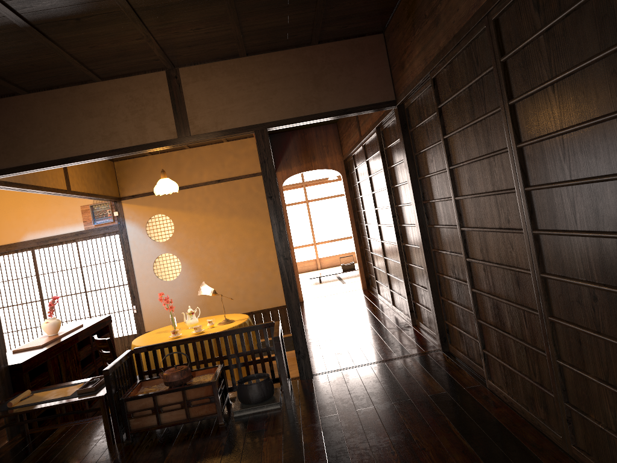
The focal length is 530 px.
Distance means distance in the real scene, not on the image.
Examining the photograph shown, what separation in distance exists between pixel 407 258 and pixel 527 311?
2705 mm

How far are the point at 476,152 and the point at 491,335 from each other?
1.10 meters

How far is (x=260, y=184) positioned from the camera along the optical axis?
8.10 meters

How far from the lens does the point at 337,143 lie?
8.16 metres

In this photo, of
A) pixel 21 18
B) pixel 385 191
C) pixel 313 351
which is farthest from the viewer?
pixel 385 191

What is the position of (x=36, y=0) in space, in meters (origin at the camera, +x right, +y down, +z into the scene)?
(-1.40, -1.11, 2.75)

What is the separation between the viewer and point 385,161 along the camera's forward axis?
209 inches

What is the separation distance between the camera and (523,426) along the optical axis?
8.97ft

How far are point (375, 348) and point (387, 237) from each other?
58.8 inches

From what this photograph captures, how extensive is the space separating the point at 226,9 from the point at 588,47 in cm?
223

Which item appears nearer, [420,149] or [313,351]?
[420,149]

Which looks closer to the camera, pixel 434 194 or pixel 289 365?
pixel 434 194

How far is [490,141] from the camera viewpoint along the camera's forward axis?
2653 mm

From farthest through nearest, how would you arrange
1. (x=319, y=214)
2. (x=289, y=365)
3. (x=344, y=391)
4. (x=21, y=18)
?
(x=319, y=214)
(x=289, y=365)
(x=344, y=391)
(x=21, y=18)

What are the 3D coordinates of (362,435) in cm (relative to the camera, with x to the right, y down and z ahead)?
(30, 123, 298)

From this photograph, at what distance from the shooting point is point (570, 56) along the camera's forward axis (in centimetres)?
185

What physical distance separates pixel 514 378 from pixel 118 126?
10.9 feet

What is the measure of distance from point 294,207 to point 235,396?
1256cm

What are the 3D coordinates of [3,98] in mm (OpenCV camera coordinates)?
(-2370, -912, 4147)

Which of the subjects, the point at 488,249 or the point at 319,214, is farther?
the point at 319,214

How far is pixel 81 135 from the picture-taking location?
13.7 ft

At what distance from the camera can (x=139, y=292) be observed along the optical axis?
801cm

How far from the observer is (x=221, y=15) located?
133 inches
